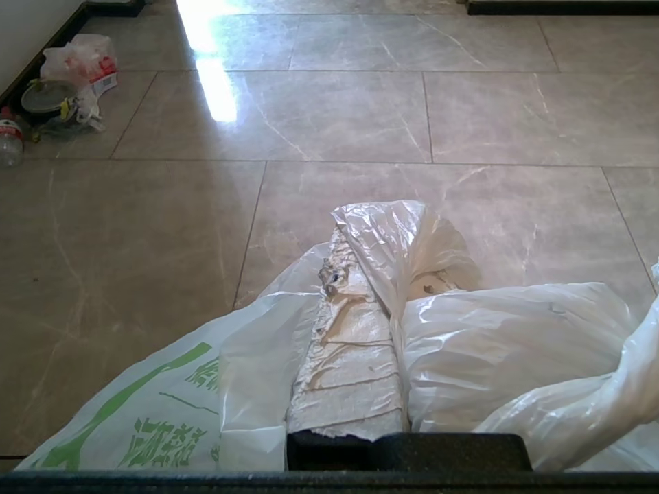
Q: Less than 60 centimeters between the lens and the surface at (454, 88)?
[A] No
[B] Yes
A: [A]
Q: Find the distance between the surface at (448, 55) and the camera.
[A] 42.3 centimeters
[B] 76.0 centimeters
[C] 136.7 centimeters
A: [C]
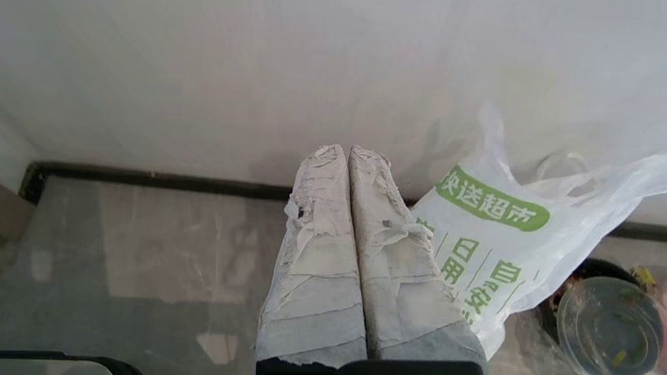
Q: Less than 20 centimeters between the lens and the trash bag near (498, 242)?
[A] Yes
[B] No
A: [B]
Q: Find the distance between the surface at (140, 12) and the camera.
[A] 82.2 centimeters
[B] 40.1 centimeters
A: [B]
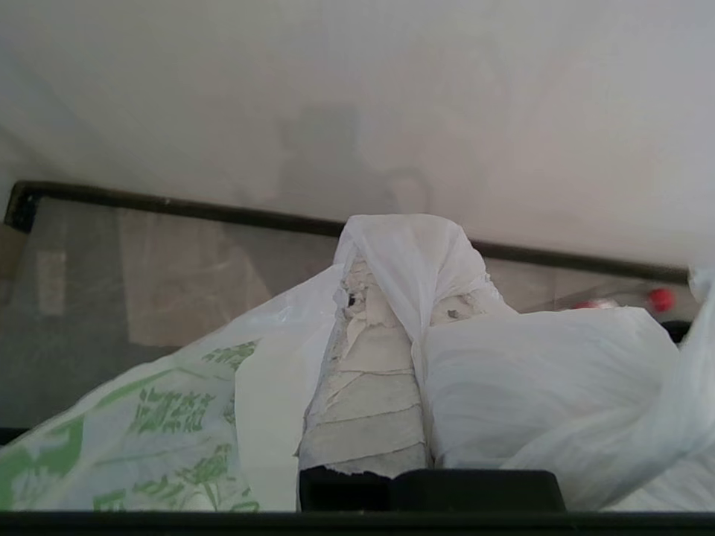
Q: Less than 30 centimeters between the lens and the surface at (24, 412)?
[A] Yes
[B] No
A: [B]
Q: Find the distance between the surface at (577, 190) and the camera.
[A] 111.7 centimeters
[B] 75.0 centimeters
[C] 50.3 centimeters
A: [C]
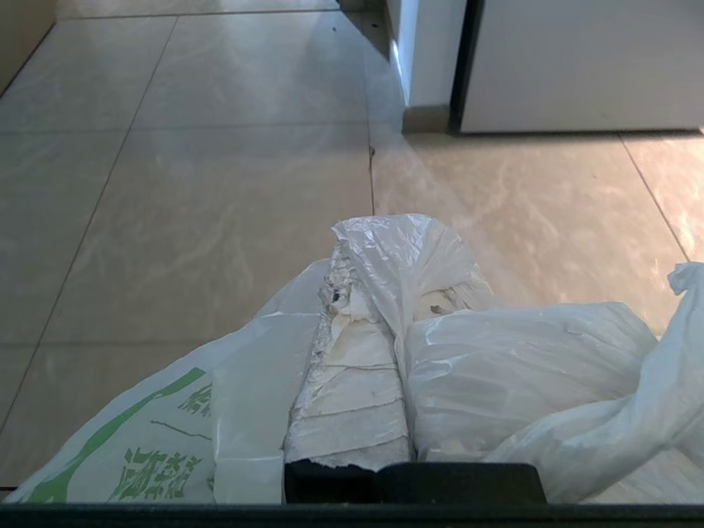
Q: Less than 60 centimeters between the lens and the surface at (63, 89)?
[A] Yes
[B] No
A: [B]
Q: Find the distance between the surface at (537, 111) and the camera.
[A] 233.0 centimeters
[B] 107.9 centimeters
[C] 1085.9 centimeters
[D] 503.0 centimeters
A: [B]
